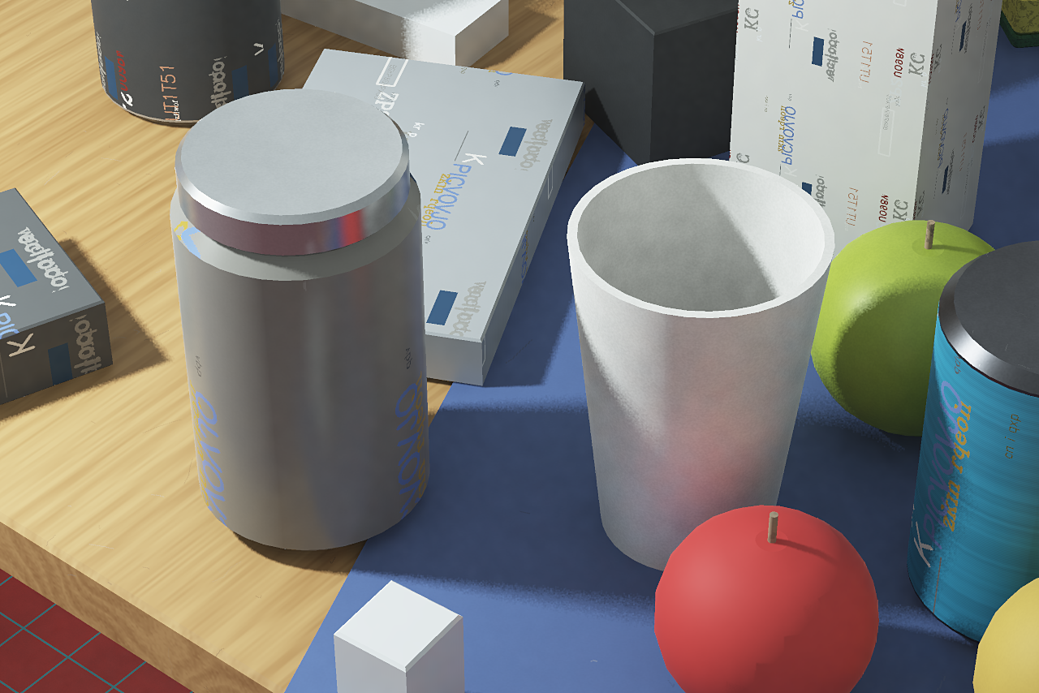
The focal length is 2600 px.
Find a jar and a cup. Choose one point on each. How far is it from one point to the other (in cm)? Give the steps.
Jar: pixel (303, 317), depth ≈ 76.7 cm
Cup: pixel (693, 373), depth ≈ 76.2 cm
Gap across the image ≈ 11.6 cm
Depth gap = 76.7 − 76.2 = 0.5 cm
Total distance = √(gap across the image² + depth gap²) = √(11.6² + 0.5²) = 11.6 cm
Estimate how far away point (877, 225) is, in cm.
89.8
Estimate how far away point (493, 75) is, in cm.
101.2
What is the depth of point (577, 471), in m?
0.864
